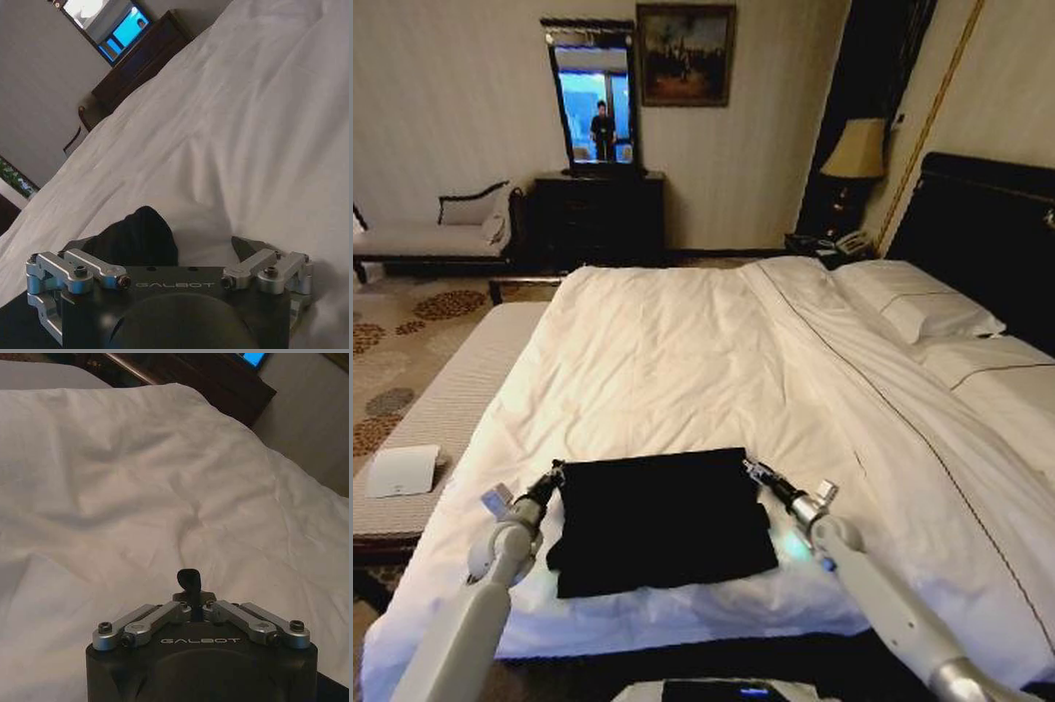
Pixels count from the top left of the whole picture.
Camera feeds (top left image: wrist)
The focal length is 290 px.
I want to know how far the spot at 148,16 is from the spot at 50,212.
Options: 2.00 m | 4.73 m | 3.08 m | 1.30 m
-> 3.08 m
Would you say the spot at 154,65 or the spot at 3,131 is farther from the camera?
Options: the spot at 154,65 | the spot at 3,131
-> the spot at 3,131
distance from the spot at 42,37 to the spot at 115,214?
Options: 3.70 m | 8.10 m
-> 3.70 m
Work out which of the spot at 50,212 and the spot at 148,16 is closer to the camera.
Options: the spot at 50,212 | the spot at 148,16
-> the spot at 50,212
